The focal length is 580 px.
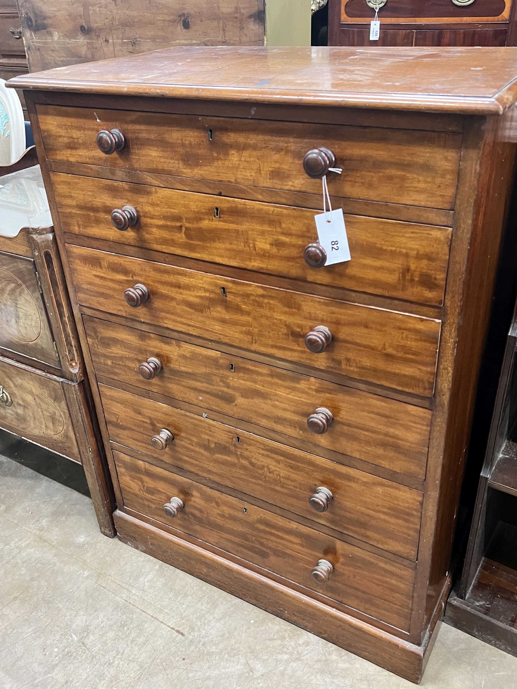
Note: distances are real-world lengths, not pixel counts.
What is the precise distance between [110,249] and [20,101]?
144 centimetres

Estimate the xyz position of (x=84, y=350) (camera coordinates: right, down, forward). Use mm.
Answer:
(-452, 16, 1518)

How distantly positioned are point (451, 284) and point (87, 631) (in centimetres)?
126

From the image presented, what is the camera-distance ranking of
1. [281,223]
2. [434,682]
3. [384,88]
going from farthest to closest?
1. [434,682]
2. [281,223]
3. [384,88]

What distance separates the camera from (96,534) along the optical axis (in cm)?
179

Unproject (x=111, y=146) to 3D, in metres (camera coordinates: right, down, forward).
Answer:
(-0.28, -0.38, 1.12)

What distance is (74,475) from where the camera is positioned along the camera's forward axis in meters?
2.02

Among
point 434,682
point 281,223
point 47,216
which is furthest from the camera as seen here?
point 47,216

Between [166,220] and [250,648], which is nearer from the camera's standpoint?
[166,220]

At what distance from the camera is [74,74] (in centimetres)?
120

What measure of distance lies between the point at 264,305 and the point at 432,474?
451mm

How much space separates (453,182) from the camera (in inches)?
33.6

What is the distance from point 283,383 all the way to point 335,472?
218 mm

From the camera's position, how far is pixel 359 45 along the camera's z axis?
1888mm

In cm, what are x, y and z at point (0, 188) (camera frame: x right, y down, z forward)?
(-82, -50, 185)

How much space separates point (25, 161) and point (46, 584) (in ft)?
4.34

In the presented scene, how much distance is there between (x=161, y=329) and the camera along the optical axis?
4.39 ft

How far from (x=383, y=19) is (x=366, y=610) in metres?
1.72

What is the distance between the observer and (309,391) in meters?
1.17

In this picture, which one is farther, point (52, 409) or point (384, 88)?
point (52, 409)

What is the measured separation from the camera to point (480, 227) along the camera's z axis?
0.92m

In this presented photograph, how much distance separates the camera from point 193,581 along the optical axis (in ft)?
5.33
